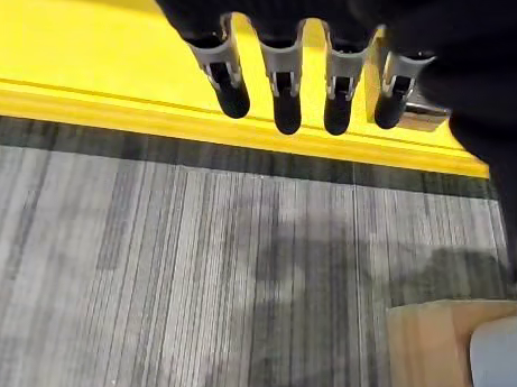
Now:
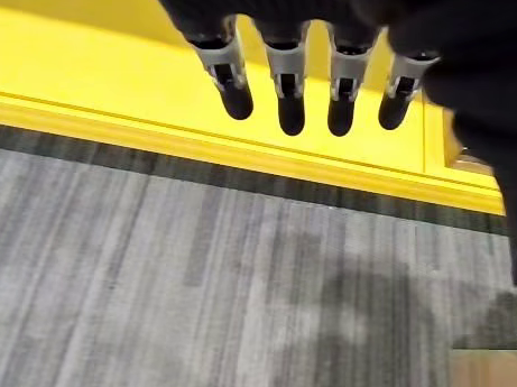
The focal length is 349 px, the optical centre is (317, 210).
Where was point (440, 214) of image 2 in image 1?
[376, 176]
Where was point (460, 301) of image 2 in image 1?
[397, 261]
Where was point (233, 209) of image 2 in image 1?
[152, 183]
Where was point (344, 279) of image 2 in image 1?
[279, 249]
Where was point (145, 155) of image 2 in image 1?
[44, 127]
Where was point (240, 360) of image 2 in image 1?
[168, 342]
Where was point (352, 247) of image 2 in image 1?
[287, 215]
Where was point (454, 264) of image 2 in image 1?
[391, 225]
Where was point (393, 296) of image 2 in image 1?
[329, 262]
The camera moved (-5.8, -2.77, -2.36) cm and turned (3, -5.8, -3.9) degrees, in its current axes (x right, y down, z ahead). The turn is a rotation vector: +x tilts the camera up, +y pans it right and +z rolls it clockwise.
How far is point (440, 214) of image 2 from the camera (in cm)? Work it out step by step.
Match in image 1: (376, 176)
Lens distortion: small
Corrected for the turn = (376, 176) rotated by (-3, 5.8, 3.9) degrees = (414, 199)
Disparity in x = 414 - 440 = -26 px
Pixels from centre = 414 - 317 = 97 px
Depth = (focal length × move right - pixels from centre × move ahead) / disparity = (349 × (-5.8) - 97 × (-2.36)) / (-26) = (-2024.2 - (-228.92)) / (-26) = -1795.28 / (-26) = 69.0 cm
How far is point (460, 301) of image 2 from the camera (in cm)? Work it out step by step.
Match in image 1: (397, 261)
Lens distortion: small
Corrected for the turn = (397, 261) rotated by (-3, 5.8, 3.9) degrees = (432, 288)
Disparity in x = 432 - 460 = -28 px
Pixels from centre = 432 - 317 = 115 px
Depth = (focal length × move right - pixels from centre × move ahead) / disparity = (349 × (-5.8) - 115 × (-2.36)) / (-28) = (-2024.2 - (-271.4)) / (-28) = -1752.8 / (-28) = 62.6 cm
